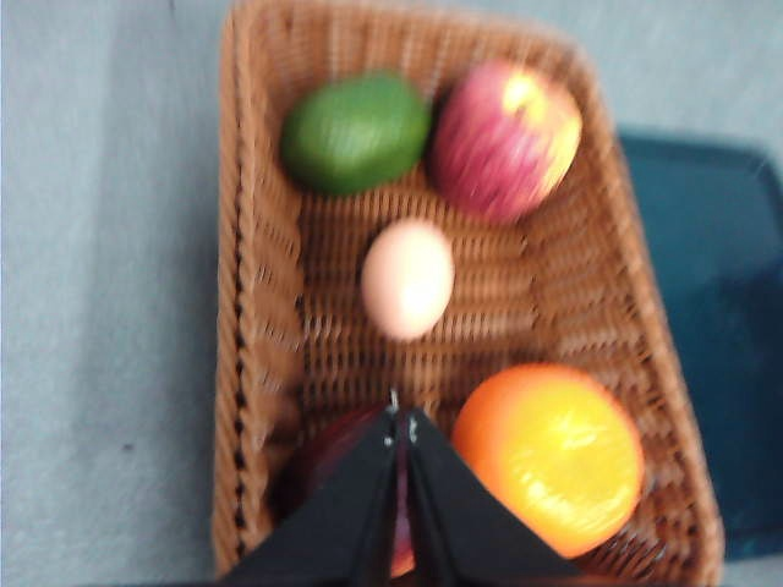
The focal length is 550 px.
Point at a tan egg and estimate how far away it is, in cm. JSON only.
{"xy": [406, 278], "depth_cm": 24.8}
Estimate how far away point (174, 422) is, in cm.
24.6
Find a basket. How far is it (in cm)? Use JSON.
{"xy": [257, 306], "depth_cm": 21.3}
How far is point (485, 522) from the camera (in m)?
0.081
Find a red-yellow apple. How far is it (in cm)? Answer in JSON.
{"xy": [504, 137], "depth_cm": 25.4}
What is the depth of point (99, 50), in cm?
30.0
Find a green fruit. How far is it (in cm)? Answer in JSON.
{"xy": [355, 131], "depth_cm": 25.1}
